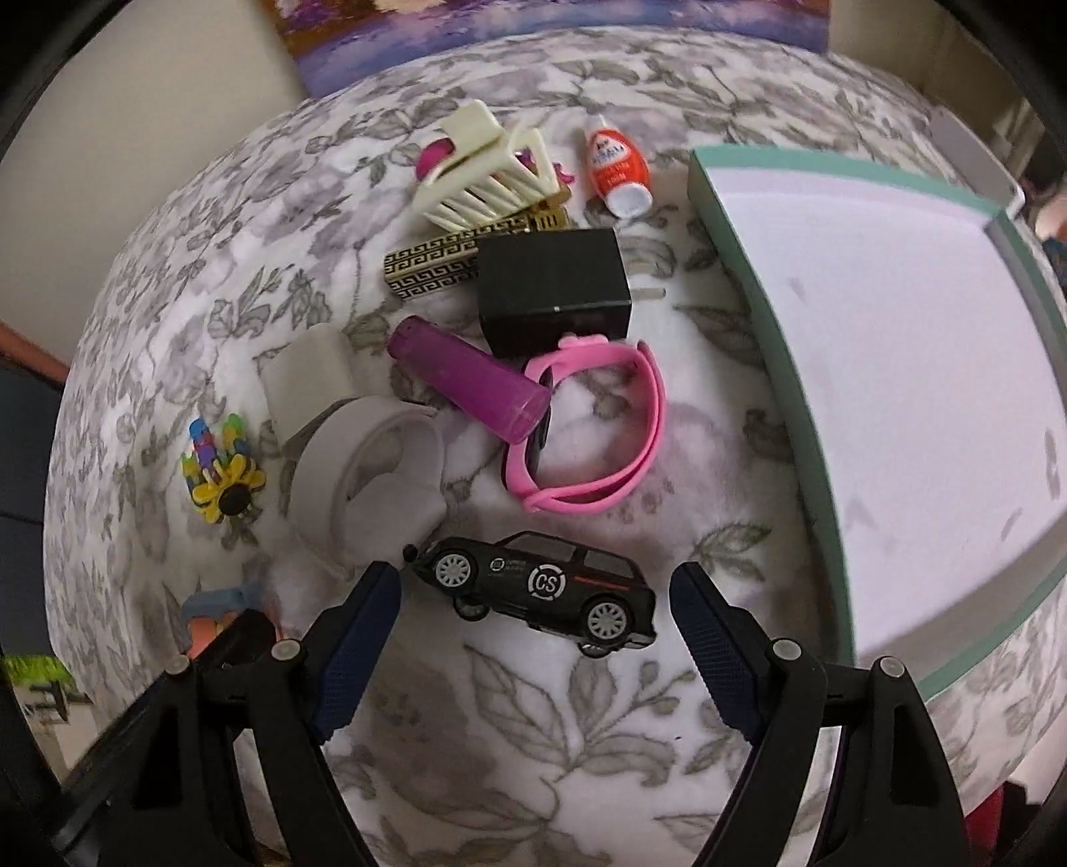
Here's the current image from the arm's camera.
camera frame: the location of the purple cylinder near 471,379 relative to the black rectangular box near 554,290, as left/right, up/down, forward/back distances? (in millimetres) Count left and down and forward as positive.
(27, 30, 3)
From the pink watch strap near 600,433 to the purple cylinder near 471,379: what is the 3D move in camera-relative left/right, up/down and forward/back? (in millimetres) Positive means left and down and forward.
(43, -17, -11)
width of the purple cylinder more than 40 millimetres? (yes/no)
no
